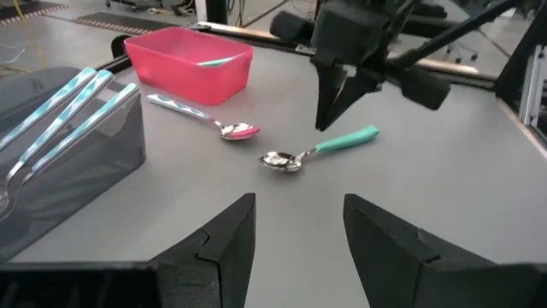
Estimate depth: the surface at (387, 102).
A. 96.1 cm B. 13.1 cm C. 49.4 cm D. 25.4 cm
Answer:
C. 49.4 cm
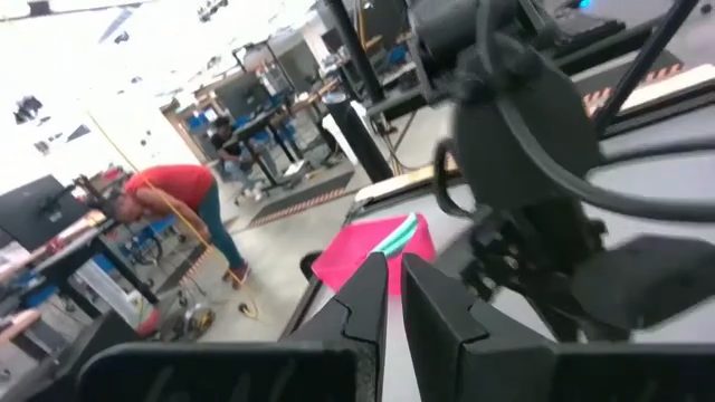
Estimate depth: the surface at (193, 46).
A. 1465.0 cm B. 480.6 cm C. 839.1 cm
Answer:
B. 480.6 cm
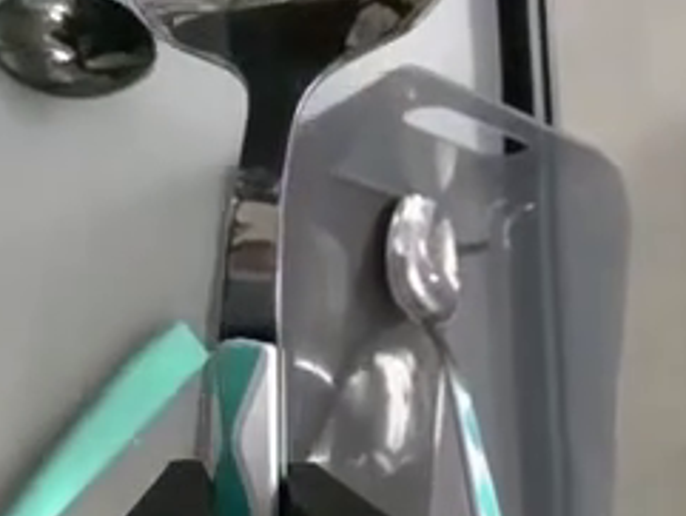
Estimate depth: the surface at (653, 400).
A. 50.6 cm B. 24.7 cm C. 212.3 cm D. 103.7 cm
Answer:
C. 212.3 cm
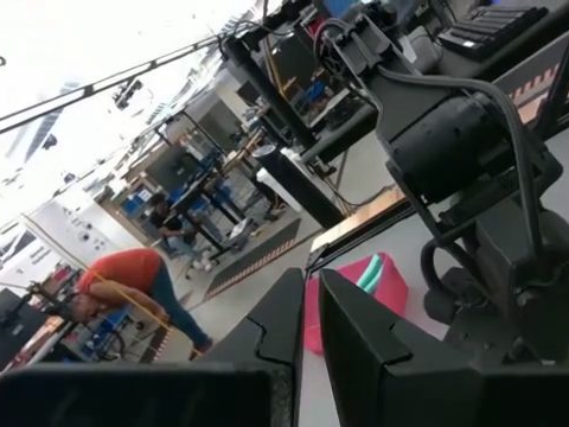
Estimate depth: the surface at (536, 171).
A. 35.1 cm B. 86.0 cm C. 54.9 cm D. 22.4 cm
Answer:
D. 22.4 cm
